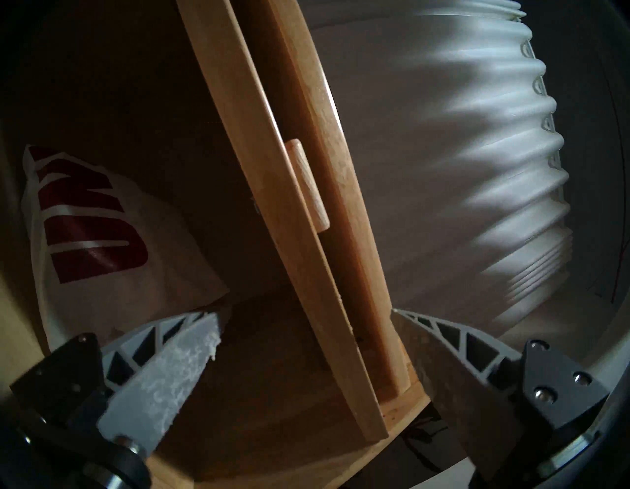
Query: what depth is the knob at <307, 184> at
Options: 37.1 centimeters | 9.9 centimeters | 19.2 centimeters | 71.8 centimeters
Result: 9.9 centimeters
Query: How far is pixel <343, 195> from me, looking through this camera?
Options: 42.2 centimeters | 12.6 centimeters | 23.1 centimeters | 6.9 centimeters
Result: 12.6 centimeters
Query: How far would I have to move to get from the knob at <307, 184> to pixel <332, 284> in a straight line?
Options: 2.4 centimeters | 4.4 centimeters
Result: 4.4 centimeters
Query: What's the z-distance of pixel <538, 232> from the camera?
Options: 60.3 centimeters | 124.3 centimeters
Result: 124.3 centimeters
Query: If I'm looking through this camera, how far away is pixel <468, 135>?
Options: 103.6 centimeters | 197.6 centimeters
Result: 103.6 centimeters
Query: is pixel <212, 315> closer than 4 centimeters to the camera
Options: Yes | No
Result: No
